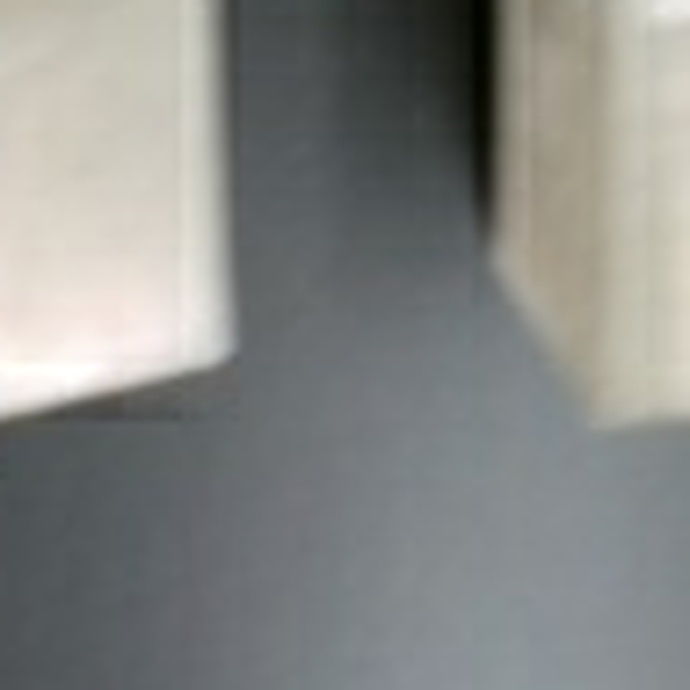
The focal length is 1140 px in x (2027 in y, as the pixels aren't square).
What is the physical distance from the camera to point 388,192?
0.123 m

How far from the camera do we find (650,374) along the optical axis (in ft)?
0.326

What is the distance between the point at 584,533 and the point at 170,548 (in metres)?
0.047

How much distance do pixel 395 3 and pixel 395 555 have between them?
1.38 inches

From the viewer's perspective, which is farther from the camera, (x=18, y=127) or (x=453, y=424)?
(x=453, y=424)

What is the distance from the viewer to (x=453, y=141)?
124 mm

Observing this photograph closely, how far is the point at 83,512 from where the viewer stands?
0.404 feet

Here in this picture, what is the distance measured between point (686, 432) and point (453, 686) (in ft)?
0.101

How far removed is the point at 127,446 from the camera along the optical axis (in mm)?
123

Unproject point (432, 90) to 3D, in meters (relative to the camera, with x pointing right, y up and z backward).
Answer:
(0.009, 0.015, -0.122)

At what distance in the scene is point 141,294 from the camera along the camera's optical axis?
89 mm

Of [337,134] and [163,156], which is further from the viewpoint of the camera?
[337,134]

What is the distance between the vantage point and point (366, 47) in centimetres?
12.0

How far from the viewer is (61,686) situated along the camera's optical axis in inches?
4.97

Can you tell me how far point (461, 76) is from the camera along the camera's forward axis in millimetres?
123

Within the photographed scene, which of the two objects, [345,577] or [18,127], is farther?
[345,577]

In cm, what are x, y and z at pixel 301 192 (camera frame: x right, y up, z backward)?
(-0.5, 0.9, -12.1)

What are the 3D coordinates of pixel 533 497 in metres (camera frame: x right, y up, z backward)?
(0.021, -0.010, -0.132)

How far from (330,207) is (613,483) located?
0.125 ft

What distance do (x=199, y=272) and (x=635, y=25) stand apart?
0.121 feet

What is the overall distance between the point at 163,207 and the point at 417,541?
5.2 cm
